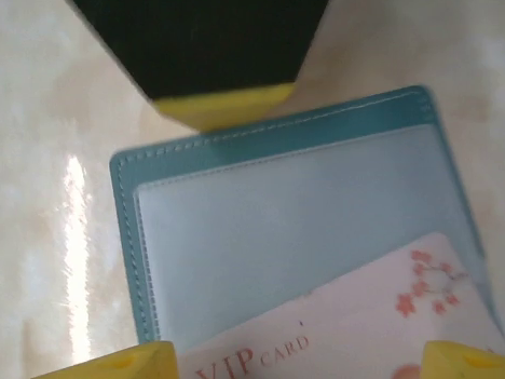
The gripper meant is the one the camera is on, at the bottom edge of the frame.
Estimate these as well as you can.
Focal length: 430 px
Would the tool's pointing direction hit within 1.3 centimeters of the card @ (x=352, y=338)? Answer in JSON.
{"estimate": false}
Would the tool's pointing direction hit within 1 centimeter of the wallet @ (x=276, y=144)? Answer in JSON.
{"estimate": false}
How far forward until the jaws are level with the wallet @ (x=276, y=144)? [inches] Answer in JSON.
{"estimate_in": 2.6}
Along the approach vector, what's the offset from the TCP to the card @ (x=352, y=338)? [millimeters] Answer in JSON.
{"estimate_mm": 27}
